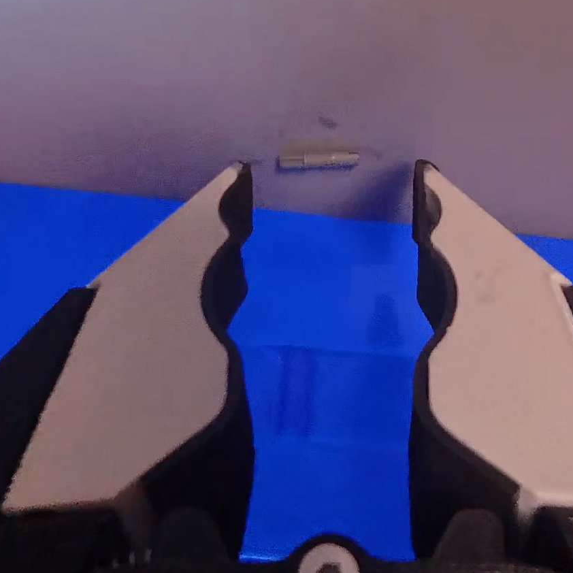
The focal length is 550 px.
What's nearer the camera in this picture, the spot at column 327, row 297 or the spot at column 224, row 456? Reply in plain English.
The spot at column 224, row 456 is closer to the camera.
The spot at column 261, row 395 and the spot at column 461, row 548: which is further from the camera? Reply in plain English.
Farther: the spot at column 261, row 395
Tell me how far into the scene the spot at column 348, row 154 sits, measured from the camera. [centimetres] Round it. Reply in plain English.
About 16 cm from the camera.
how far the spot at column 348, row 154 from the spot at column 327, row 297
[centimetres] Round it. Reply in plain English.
Just about 4 cm.
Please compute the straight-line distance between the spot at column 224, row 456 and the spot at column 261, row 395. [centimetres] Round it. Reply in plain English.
About 8 cm apart.
